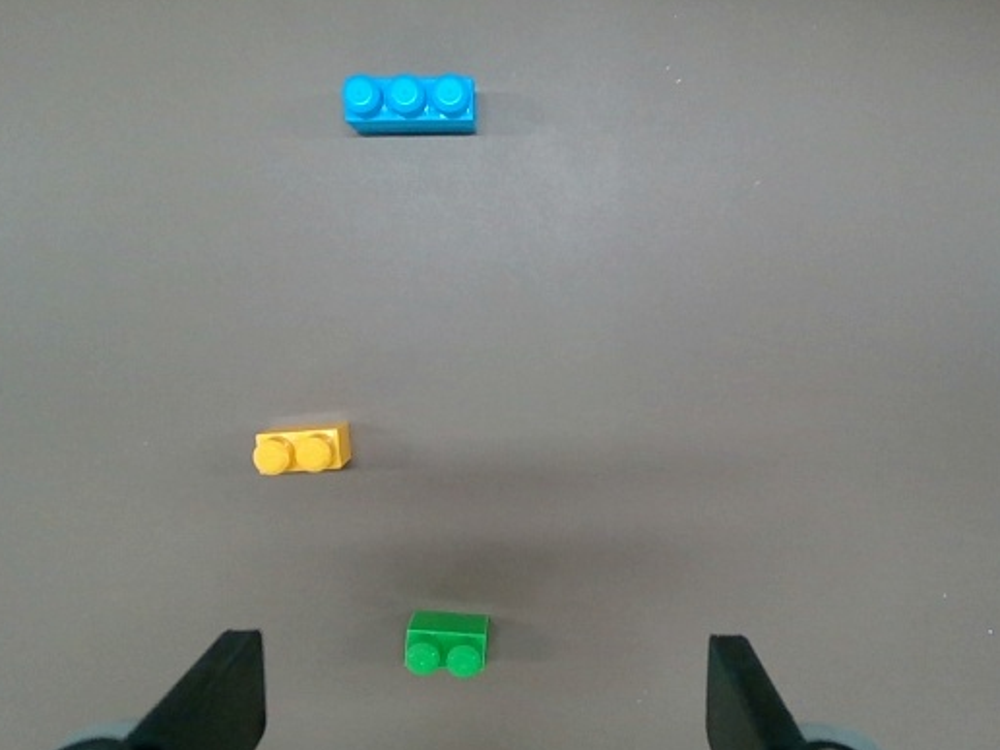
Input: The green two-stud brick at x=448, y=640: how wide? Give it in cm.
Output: 6.4 centimeters
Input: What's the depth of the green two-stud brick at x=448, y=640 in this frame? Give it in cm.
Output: 58.8 centimeters
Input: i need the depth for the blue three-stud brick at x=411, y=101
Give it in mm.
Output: 543 millimeters
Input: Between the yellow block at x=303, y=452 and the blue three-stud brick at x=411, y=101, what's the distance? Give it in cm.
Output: 26.9 centimeters
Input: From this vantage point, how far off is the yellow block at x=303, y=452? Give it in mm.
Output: 556 millimeters
